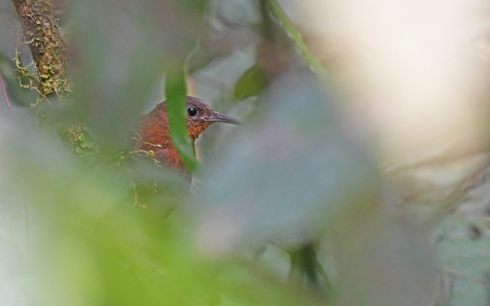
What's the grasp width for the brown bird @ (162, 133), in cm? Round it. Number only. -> 6
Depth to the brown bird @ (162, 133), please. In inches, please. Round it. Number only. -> 18
